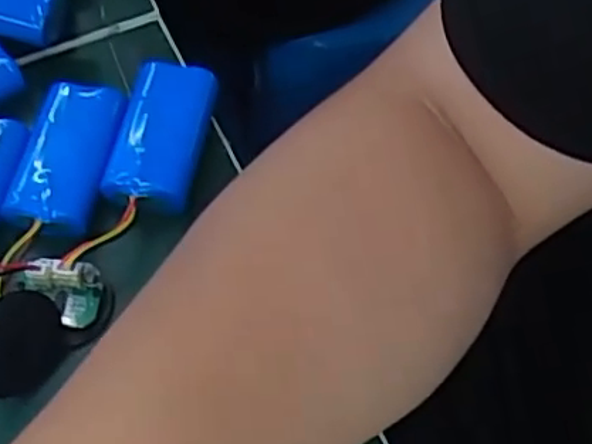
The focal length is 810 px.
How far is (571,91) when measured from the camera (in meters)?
0.249

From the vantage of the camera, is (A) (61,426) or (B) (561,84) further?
(B) (561,84)

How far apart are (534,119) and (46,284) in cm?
17.9

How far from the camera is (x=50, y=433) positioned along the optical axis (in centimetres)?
20.8

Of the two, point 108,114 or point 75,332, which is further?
point 108,114

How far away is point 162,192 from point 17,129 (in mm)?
72

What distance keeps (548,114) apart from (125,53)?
0.204m

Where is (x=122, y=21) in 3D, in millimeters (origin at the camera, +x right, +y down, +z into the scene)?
(-83, -96, 383)

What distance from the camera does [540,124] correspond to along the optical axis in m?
0.258

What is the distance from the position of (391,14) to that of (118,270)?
56.3cm

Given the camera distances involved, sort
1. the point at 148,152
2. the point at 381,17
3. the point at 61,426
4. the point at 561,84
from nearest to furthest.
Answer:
the point at 61,426
the point at 561,84
the point at 148,152
the point at 381,17

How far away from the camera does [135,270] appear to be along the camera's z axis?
33.2 cm

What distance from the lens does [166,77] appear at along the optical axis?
344 millimetres

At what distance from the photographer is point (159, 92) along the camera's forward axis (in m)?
0.340

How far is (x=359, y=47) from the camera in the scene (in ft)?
2.682

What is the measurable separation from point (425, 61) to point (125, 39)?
16.2cm

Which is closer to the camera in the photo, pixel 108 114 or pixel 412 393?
pixel 412 393

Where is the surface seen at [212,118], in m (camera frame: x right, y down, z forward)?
(-0.036, -0.045, 0.352)

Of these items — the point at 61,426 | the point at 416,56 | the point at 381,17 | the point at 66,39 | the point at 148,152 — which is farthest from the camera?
the point at 381,17

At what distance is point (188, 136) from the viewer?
0.340m

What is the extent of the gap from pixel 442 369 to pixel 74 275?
135 mm

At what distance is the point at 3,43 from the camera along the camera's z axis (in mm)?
357

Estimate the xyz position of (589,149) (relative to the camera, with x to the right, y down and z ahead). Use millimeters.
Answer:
(90, -22, 261)
